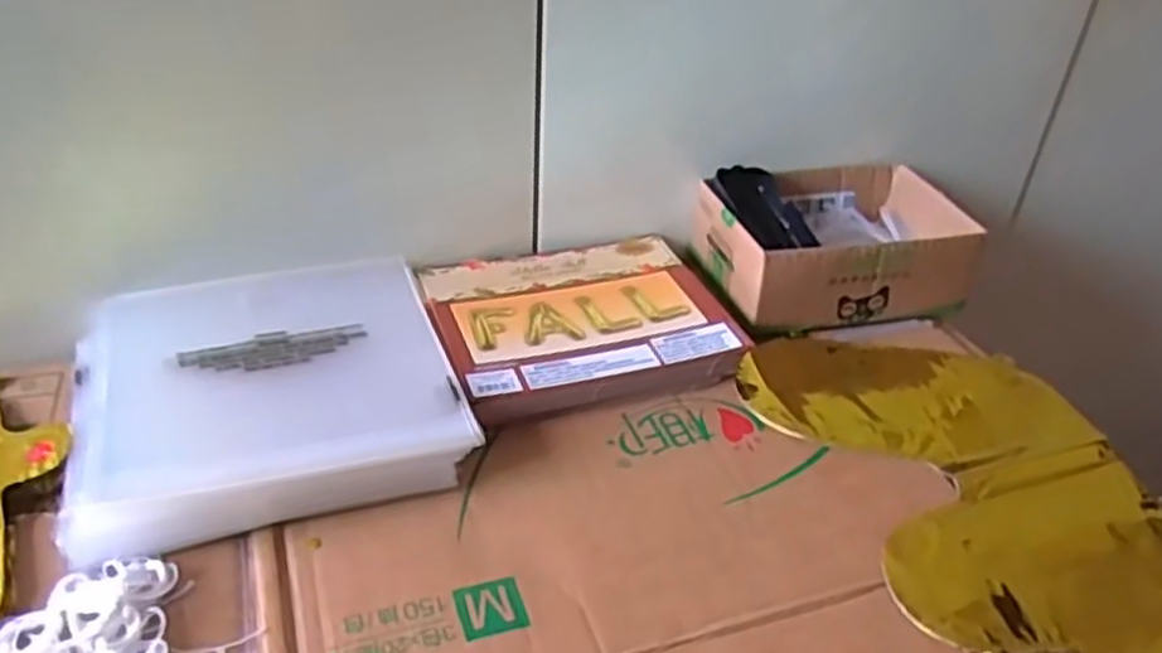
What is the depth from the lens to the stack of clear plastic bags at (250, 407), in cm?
57.1
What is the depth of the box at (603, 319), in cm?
66.6
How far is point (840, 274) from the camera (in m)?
0.681
